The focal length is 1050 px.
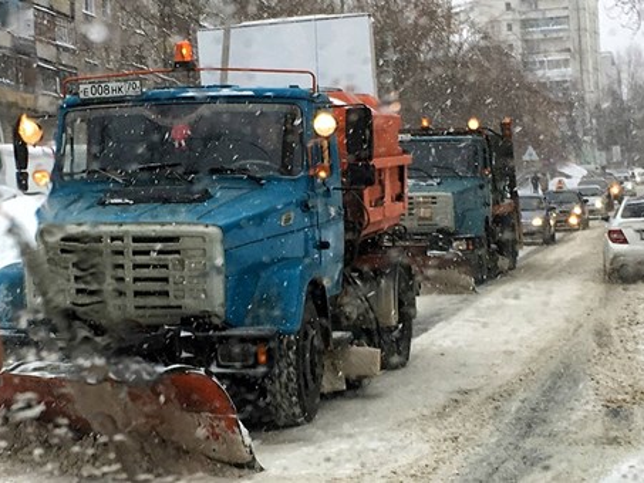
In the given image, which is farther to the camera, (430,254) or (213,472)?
(430,254)

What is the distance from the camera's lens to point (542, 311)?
14.2 metres

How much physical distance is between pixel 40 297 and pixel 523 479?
3.38 m

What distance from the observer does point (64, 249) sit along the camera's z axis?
685 cm

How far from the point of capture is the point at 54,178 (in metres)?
7.94

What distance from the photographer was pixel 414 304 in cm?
1101

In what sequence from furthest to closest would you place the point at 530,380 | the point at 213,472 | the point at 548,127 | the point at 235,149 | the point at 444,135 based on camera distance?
the point at 548,127, the point at 444,135, the point at 530,380, the point at 235,149, the point at 213,472

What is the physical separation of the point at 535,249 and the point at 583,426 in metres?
21.2

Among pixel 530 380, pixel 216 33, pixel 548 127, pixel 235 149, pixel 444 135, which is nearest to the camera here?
pixel 235 149

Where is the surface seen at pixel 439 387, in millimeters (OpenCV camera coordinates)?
(1029, 1271, 9118)

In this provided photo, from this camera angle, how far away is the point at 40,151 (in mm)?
8387

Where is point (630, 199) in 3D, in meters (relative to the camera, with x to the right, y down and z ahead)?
(5.60, -0.76, 18.91)

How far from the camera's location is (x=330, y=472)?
622cm

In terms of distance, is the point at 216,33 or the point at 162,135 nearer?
the point at 162,135

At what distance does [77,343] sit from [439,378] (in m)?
3.77

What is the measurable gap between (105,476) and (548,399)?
3828mm

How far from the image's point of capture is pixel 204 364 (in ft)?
22.8

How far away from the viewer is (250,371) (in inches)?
272

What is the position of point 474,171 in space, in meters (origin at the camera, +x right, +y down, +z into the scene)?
(2.68, -1.24, 18.38)

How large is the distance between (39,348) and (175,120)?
1.99m

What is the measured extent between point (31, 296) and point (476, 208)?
39.2 feet

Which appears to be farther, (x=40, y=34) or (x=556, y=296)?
(x=40, y=34)

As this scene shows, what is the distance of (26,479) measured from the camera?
582 cm
